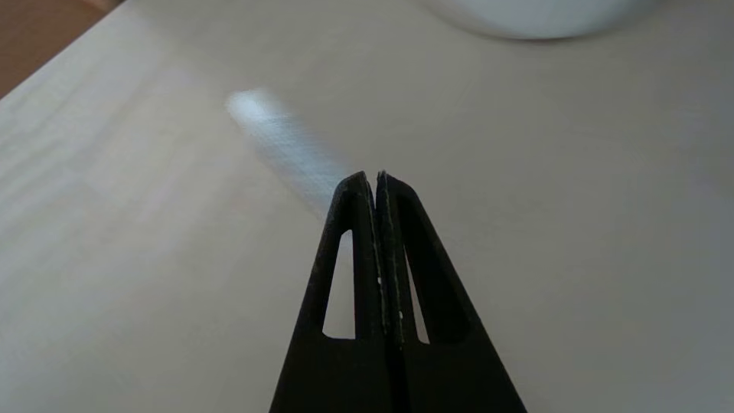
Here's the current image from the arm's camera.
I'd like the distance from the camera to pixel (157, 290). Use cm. That's 16.5cm.
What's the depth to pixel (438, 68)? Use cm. Pixel (438, 68) sits about 21.2cm away.
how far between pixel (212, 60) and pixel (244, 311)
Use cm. Approximately 11.5cm.
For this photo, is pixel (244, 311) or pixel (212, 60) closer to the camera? Pixel (244, 311) is nearer the lens.
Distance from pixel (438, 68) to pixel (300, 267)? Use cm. They're about 10.4cm apart.
